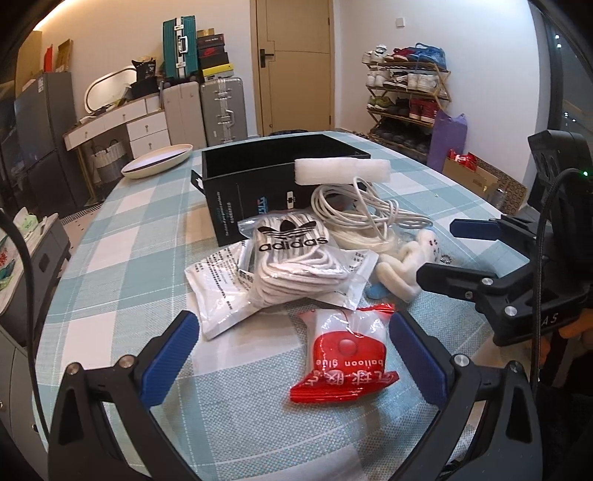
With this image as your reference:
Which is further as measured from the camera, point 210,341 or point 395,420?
point 210,341

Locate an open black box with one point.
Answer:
[259, 163]

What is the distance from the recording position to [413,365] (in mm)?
78

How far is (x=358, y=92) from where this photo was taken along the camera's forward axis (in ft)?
6.27

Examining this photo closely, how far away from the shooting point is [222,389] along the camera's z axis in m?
0.12

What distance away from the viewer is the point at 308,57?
1.82 m

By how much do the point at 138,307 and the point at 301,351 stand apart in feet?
0.48

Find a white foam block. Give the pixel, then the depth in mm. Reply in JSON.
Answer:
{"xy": [343, 171], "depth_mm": 186}

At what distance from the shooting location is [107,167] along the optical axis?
132.8 centimetres

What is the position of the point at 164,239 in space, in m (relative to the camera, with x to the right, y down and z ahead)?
(-0.155, -0.008, 0.238)

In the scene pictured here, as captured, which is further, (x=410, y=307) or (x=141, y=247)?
(x=141, y=247)

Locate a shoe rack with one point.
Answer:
(408, 96)

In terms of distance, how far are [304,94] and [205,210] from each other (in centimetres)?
244.8

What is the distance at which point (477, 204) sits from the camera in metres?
0.30

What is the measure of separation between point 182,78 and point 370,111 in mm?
1535

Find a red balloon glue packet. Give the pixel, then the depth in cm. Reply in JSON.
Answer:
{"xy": [345, 363], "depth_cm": 10.8}

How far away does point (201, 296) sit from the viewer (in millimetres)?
166

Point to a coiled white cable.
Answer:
[367, 211]

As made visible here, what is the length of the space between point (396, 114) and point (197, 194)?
1617mm

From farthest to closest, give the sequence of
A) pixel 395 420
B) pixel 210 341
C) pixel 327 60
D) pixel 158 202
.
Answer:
pixel 327 60 > pixel 158 202 > pixel 210 341 > pixel 395 420

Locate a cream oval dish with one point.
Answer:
(156, 161)

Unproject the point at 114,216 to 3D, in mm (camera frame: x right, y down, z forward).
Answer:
(-307, -51, 295)

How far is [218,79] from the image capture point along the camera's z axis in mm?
1377
